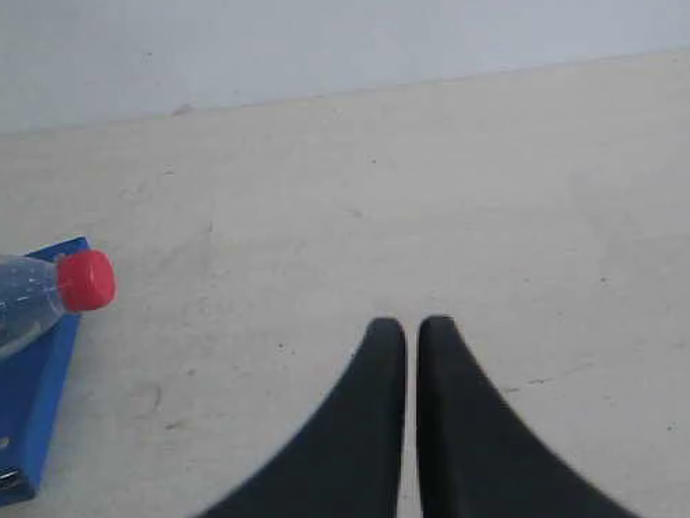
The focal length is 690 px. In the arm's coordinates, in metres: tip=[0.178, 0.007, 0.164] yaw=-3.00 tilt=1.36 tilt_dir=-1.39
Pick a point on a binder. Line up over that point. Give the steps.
Binder: pixel (23, 405)
Going straight down, the gripper lands: below the picture
Gap right in the picture ≈ -0.219 m
Gap up in the picture ≈ 0.148 m
Picture right, in the arm's axes = (cos(yaw), sin(yaw)) = (cos(-3.00), sin(-3.00)) = (-0.990, -0.141)
Picture up, in the arm's axes = (-sin(yaw), cos(yaw)) = (0.141, -0.990)
Move = gap right × picture right + gap up × picture up = -0.219 × (-0.990, -0.141) + 0.148 × (0.141, -0.990) = (0.238, -0.116) m
Target = tip + move = (0.178, 0.007) + (0.238, -0.116) = (0.416, -0.109) m
Distance to move = √(0.238² + (-0.116)²) = 0.265 m
Lined up before moving (within 0.02 m)? 0.265 ≥ 0.02, so no
